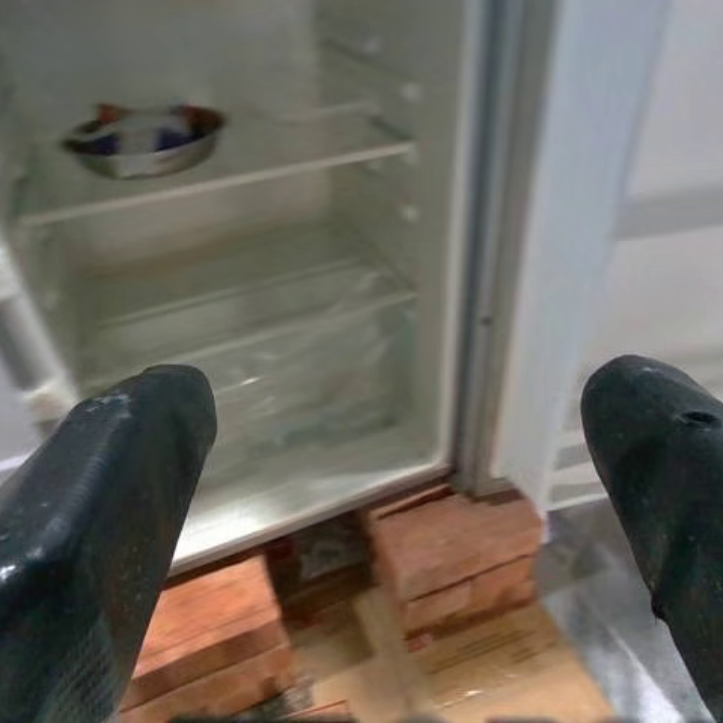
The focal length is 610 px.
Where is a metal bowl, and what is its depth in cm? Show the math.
Position in the image: (145, 136)
Endpoints: (61, 142), (216, 142)
Size in pixels = 216 - 61 = 155 px
True size ≈ 14.9 cm
Distance from the camera = focal length × true size / size in pixels = 610 × 14.9 / 155 = 58.6 cm
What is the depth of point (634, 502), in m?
0.085
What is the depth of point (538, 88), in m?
0.479
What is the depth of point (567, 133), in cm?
47.1
